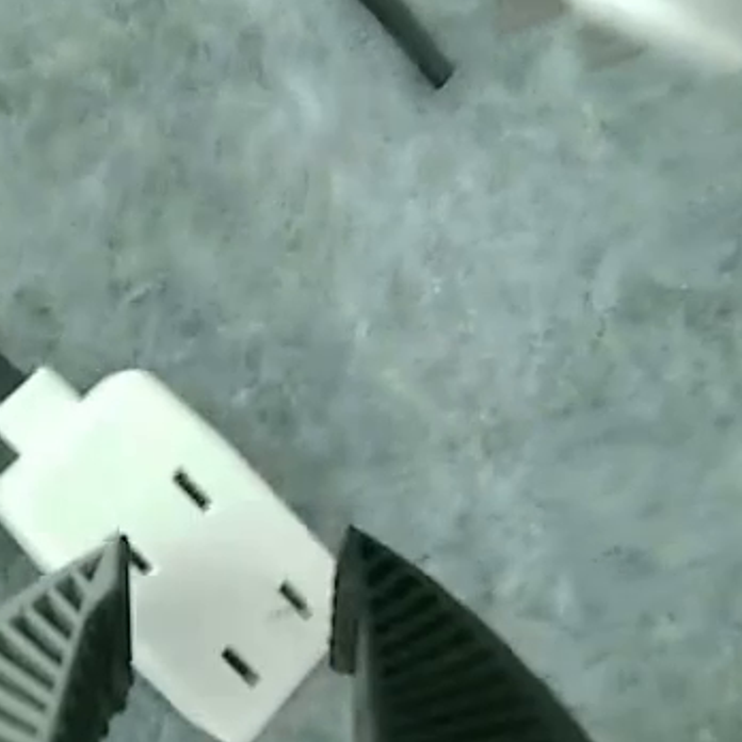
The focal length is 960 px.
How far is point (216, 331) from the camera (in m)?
0.155
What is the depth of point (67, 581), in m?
0.109
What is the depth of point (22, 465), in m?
0.131
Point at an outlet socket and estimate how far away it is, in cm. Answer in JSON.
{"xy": [135, 468], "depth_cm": 13.2}
